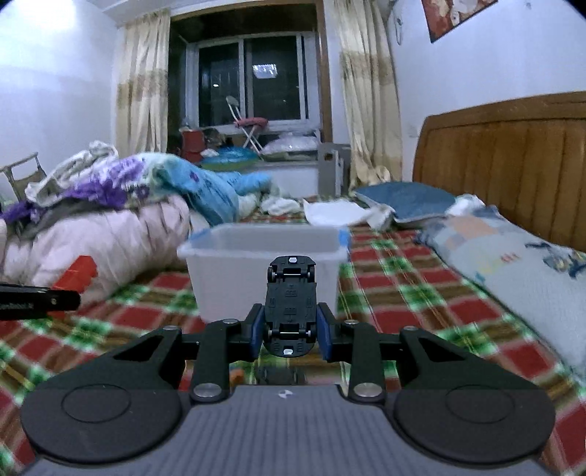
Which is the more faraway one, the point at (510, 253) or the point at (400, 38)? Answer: the point at (400, 38)
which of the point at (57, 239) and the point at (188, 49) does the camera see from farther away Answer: The farther one is the point at (188, 49).
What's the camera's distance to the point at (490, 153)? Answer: Around 0.857 m.
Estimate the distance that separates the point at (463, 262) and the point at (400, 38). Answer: roughly 2.097 m
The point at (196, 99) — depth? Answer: Estimated at 2.676 m.
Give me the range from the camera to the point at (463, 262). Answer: Approximately 0.585 m.
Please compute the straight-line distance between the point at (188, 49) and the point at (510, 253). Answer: They're about 3.481 m apart.
